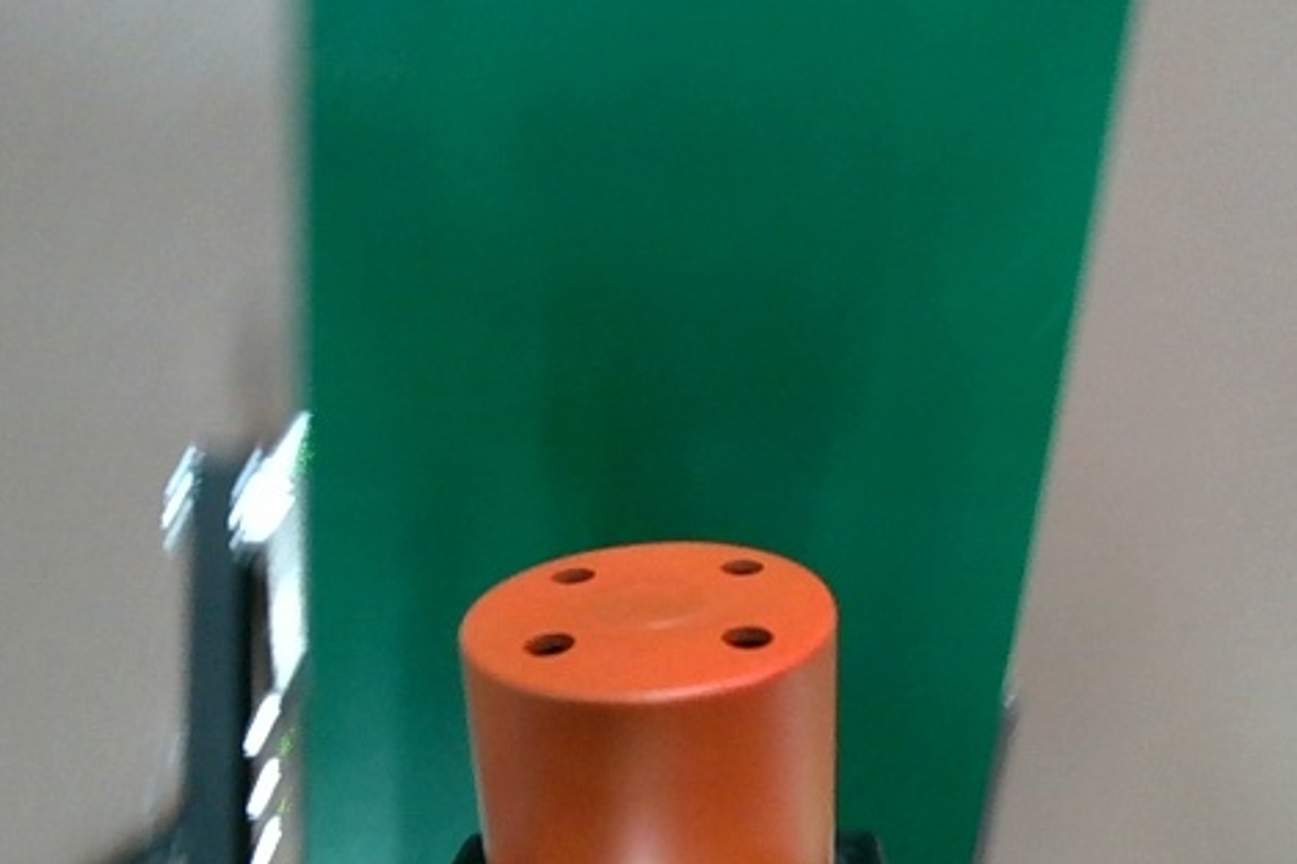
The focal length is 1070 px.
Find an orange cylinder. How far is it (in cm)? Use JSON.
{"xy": [649, 680], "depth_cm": 11.1}
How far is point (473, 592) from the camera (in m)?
0.205
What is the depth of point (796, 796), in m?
0.120
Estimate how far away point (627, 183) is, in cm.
18.8
